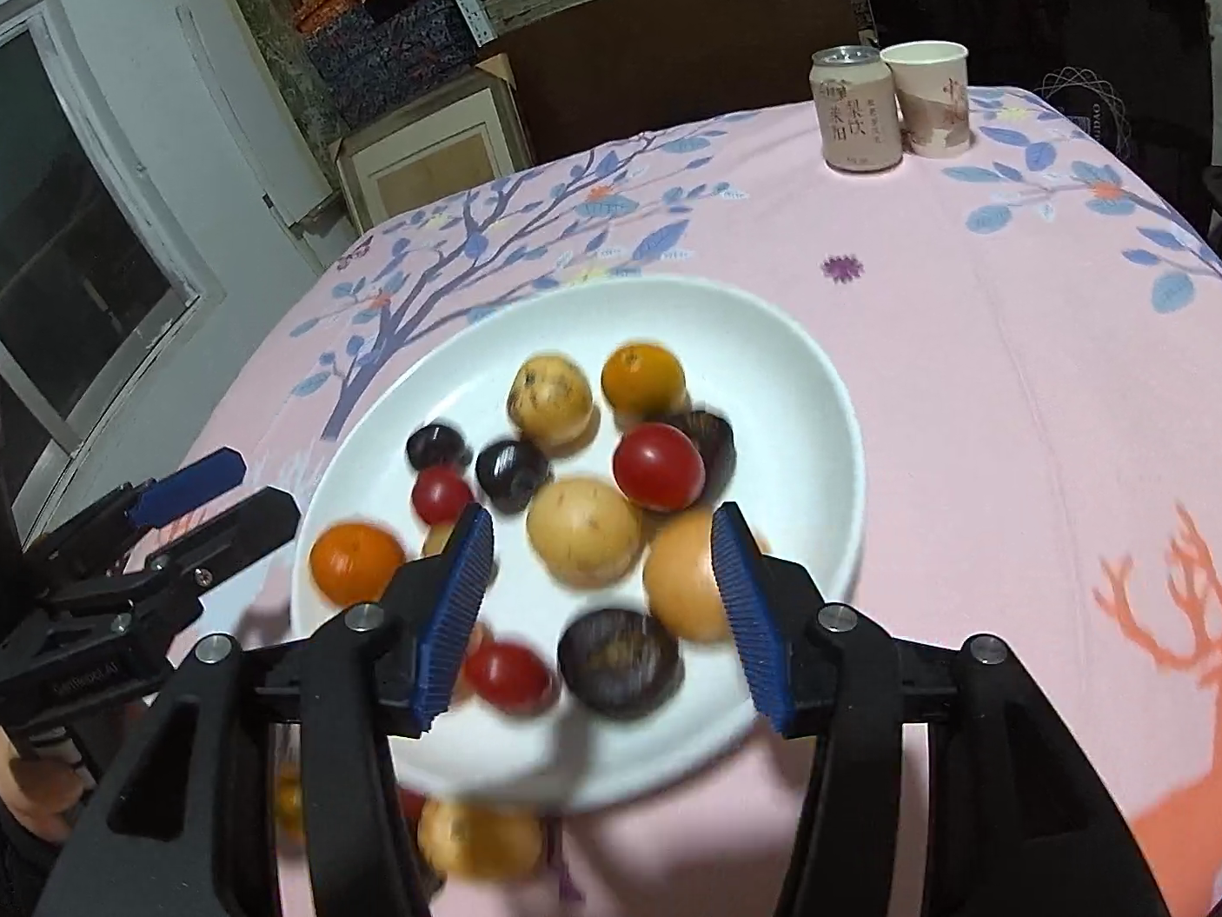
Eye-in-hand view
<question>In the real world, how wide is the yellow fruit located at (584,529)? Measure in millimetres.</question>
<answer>45 millimetres, roughly.</answer>
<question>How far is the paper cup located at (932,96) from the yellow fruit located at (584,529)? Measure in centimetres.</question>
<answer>Roughly 37.7 centimetres in a straight line.</answer>
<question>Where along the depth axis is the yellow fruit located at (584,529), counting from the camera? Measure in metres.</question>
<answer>Looks like 0.182 metres.</answer>
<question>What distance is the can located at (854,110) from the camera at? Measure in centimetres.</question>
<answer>31.9 centimetres, roughly.</answer>
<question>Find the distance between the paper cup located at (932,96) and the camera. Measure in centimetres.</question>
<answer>Its depth is about 29.7 centimetres.</answer>
